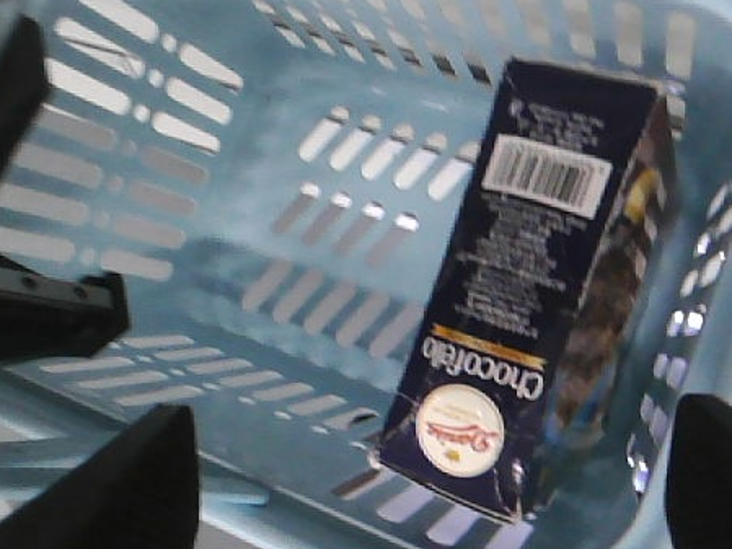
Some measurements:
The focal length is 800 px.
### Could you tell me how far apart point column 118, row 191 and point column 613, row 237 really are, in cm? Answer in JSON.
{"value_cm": 23.6}

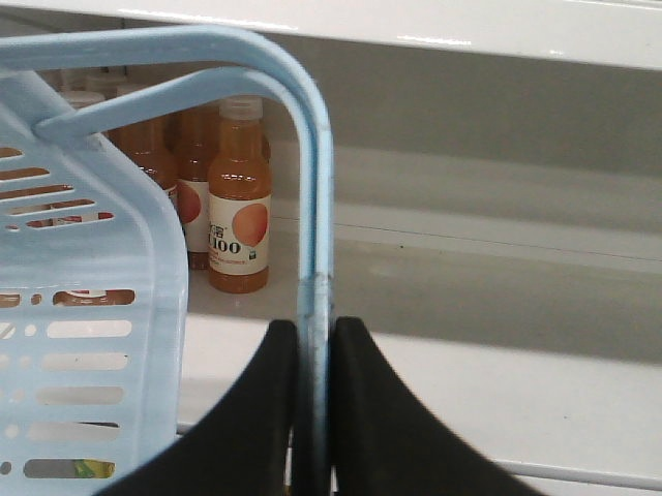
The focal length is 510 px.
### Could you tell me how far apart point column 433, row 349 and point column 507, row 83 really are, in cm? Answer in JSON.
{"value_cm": 31.3}

